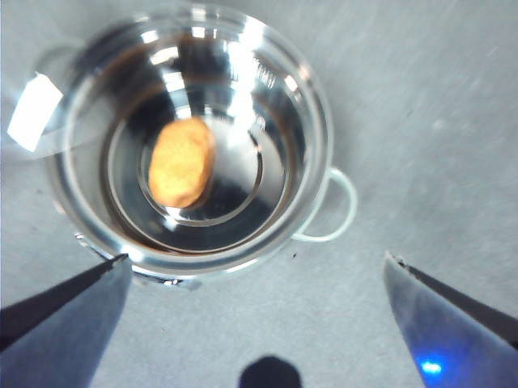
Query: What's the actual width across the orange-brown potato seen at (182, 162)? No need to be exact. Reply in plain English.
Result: 56 millimeters or so.
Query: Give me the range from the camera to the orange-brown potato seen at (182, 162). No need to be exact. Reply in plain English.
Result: Close to 328 millimeters.
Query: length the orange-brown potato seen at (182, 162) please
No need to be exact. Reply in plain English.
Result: Around 86 millimeters, longest side.
